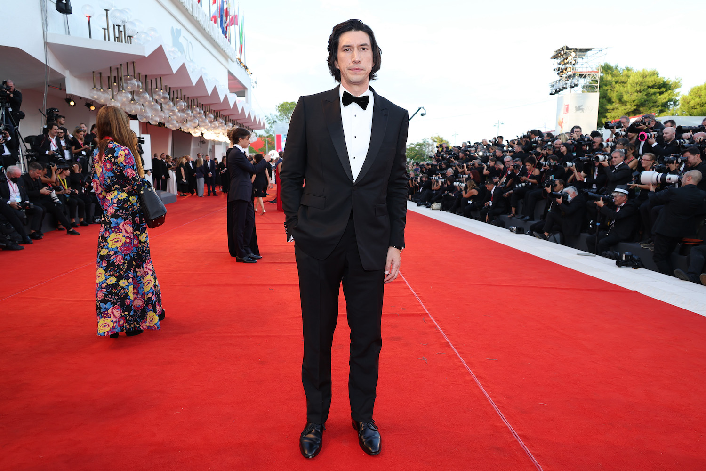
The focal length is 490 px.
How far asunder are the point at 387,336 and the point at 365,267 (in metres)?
1.61

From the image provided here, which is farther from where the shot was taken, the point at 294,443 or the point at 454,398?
the point at 454,398

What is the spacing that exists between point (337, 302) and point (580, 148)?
818 cm

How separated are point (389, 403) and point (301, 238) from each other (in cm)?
107

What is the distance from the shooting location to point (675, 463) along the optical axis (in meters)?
2.00

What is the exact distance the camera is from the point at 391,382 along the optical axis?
2.72m

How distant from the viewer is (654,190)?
643 cm

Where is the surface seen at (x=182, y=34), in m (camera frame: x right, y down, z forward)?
(-7.51, -8.84, 21.39)

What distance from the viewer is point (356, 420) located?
84.8 inches

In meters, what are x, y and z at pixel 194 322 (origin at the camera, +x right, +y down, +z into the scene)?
(-1.23, 0.67, 3.77)

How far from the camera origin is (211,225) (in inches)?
391

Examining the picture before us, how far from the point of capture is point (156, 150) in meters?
21.6

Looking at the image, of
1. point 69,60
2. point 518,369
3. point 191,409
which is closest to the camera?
point 191,409

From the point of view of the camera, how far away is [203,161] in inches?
854

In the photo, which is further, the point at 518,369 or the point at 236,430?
the point at 518,369

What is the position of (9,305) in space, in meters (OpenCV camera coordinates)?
(-2.92, 0.60, 4.12)

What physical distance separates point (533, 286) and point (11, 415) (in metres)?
4.47

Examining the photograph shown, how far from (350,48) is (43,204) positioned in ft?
27.1

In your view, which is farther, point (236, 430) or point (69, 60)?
point (69, 60)

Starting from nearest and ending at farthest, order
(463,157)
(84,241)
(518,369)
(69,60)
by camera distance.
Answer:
(518,369)
(84,241)
(69,60)
(463,157)

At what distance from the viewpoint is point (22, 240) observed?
7.27 metres

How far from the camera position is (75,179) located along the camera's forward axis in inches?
367

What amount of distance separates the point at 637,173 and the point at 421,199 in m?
10.1
